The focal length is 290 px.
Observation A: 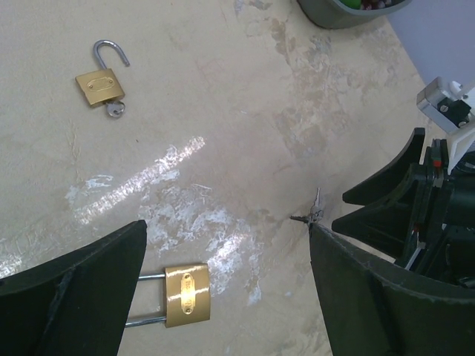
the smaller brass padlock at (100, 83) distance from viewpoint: 29 cm
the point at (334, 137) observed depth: 44 cm
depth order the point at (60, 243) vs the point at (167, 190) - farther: The point at (167, 190)
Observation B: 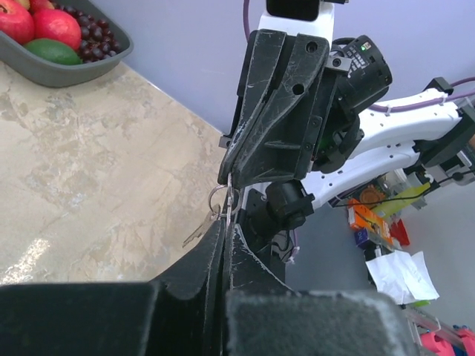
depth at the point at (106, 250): 40 cm
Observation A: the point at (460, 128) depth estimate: 23 cm
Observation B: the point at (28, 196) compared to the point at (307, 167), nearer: The point at (307, 167)
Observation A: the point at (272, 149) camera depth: 39 cm
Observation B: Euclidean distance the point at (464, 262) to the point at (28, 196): 285 cm
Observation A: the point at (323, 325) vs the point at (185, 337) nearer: The point at (185, 337)
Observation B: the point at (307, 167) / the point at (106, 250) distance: 32 cm
